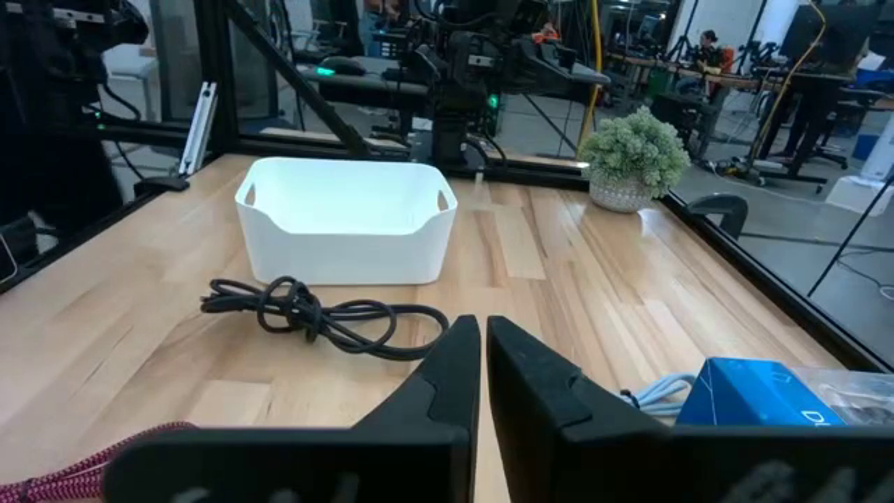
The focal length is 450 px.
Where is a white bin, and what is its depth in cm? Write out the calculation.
Position in the image: (345, 242)
Opposite edges: (240, 219), (452, 226)
Size in pixels = √((452 − 240)² + (226 − 219)²) = 212 px
Physical size ≈ 18.3 cm
Depth = focal length × physical size / size in pixels = 450 × 18.3 / 212 = 38.8 cm
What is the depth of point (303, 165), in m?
0.466
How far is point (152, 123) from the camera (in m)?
0.746
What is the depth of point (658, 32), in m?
4.235
